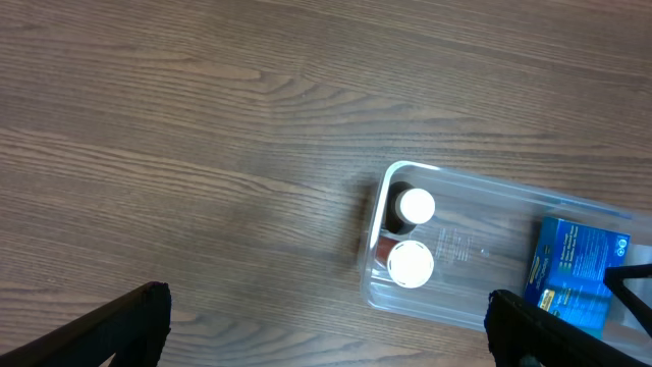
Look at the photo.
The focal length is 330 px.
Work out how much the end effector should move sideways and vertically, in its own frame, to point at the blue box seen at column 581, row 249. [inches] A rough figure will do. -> right 11 inches and down 6 inches
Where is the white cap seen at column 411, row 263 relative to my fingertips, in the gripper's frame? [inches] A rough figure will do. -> right 2 inches, down 3 inches and forward 5 inches
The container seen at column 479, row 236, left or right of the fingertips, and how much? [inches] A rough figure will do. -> right 7 inches
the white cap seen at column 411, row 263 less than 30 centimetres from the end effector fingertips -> yes
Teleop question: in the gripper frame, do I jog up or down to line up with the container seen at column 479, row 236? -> down
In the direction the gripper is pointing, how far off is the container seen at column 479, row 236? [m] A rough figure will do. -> roughly 0.26 metres
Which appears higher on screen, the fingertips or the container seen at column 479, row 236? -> the container seen at column 479, row 236
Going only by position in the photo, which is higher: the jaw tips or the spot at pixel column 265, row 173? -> the spot at pixel column 265, row 173
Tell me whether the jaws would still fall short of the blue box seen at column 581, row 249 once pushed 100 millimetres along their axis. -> yes
